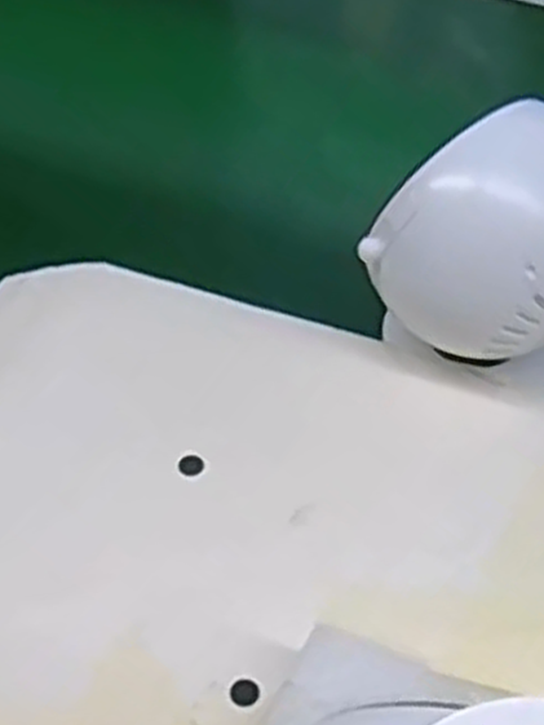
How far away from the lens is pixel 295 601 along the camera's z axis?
15.05 inches

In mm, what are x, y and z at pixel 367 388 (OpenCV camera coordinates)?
(44, 12, 455)

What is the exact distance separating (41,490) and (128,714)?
0.364 ft

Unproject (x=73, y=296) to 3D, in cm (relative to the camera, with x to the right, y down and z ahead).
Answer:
(-9.2, -2.9, 49.6)

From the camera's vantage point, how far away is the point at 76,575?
39.8 cm

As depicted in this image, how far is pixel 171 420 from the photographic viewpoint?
0.447 m

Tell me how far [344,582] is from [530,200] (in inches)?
6.51

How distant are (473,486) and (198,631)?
0.129 meters

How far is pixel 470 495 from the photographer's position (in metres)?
0.414

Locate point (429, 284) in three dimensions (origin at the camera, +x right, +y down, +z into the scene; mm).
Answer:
(66, -31, 419)

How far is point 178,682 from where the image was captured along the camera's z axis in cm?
36.0

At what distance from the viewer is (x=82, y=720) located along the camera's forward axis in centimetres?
35.1

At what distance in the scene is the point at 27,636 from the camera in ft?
1.242

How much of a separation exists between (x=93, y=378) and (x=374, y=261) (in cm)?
13.7

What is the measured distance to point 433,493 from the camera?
0.415 metres

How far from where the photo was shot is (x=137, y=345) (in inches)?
18.70

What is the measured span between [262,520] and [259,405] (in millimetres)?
61

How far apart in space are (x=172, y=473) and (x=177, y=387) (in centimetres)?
4.7
